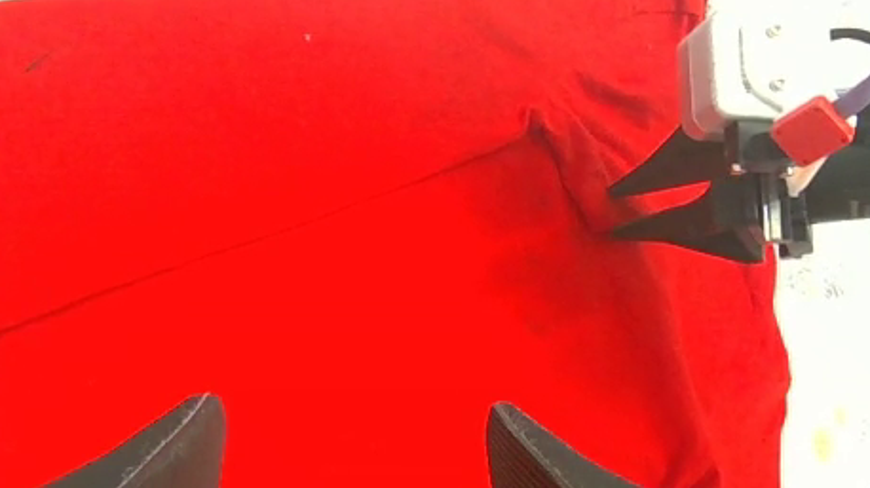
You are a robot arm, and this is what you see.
Input: What's the sideways correction so the jaws line up with the red cloth at (304, 194)?
Output: left: 2.1 cm
Input: Along the gripper's pointing direction, would the red cloth at (304, 194) lie beyond a 40 cm advance? (yes/no)
Output: no
